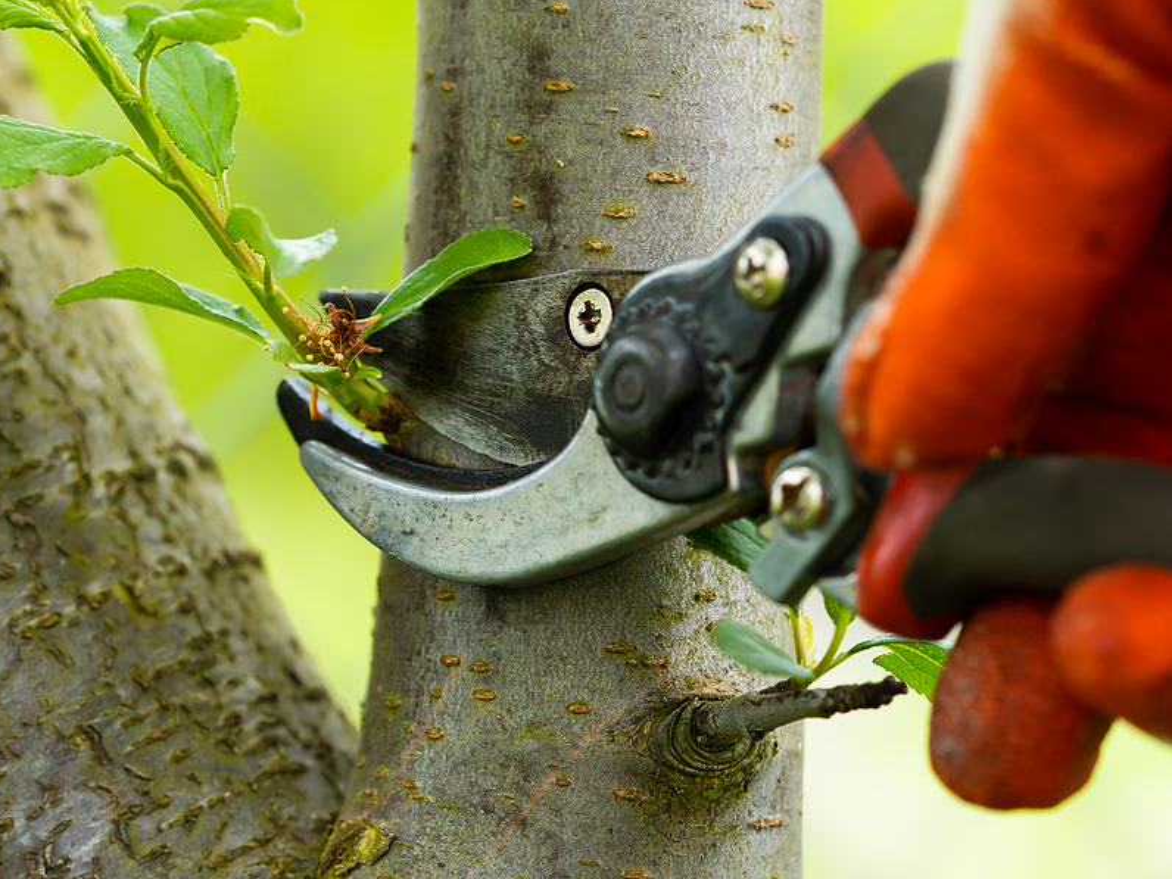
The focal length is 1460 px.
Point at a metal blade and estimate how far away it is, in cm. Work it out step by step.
Pixel: (510, 514)
Edges: (337, 510), (753, 501)
Span in the image = √((753 − 337)² + (510 − 501)²) = 416 px
Physical span ≈ 6.9 cm
Distance = focal length × physical span ÷ span in the image = 1460 × 6.9 ÷ 416 = 24.2 cm
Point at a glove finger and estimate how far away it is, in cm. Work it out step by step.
Pixel: (1010, 713)
Edges: (994, 598), (1025, 807)
Span in the image = √((1025 − 994)² + (807 − 598)²) = 211 px
Physical span ≈ 2.8 cm
Distance = focal length × physical span ÷ span in the image = 1460 × 2.8 ÷ 211 = 19.4 cm
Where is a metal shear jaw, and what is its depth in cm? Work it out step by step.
Pixel: (585, 471)
Edges: (373, 542), (841, 330)
Span in the image = √((841 − 373)² + (542 − 330)²) = 514 px
Physical span ≈ 8.4 cm
Distance = focal length × physical span ÷ span in the image = 1460 × 8.4 ÷ 514 = 23.9 cm
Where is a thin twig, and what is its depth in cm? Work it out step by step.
Pixel: (784, 710)
Edges: (694, 728), (907, 686)
Span in the image = √((907 − 694)² + (728 − 686)²) = 217 px
Physical span ≈ 3.6 cm
Distance = focal length × physical span ÷ span in the image = 1460 × 3.6 ÷ 217 = 24.2 cm
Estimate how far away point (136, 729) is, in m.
0.28
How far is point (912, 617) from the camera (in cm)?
19.6
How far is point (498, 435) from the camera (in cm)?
26.4
